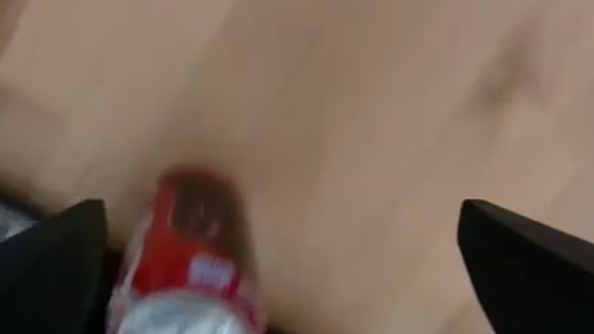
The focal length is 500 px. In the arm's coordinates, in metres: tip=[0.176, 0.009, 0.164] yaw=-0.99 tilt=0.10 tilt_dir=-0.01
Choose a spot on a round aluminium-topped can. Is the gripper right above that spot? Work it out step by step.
Round aluminium-topped can: at (184, 307)
Where the gripper would land: (233, 87)
Error right in the picture ≈ -0.024 m
Error up in the picture ≈ -0.060 m
Picture right, in the arm's axes = (cos(yaw), sin(yaw)) = (cos(-0.99), sin(-0.99)) = (0.549, -0.836)
Picture up, in the arm's axes = (-sin(yaw), cos(yaw)) = (0.836, 0.549)
Move = error right * picture right + error up * picture up = -0.024 * (0.549, -0.836) + (-0.060) * (0.836, 0.549) = (-0.063, -0.013) m
New position = tip + move = (0.176, 0.009) + (-0.063, -0.013) = (0.113, -0.004) m
Length of the move = sqrt((-0.063)^2 + (-0.013)^2) = 0.064 m
Lined up (within 0.02 m)? 0.064 >= 0.02, so no
